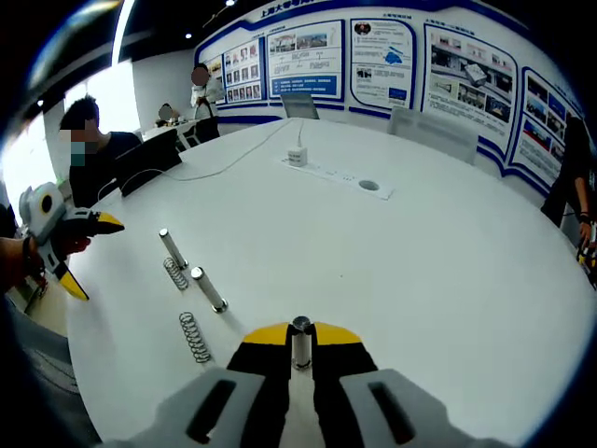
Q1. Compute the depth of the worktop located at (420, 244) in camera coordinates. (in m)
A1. 0.238m from the camera.

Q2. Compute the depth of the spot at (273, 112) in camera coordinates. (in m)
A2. 2.499m from the camera.

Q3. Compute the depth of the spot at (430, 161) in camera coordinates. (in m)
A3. 0.522m from the camera.

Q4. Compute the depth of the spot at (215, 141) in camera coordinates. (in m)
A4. 0.686m from the camera.

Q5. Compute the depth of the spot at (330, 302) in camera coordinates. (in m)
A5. 0.182m from the camera.

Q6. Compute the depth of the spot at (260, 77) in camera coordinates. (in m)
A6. 2.212m from the camera.

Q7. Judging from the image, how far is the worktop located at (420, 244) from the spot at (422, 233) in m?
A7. Looks like 0.025m.

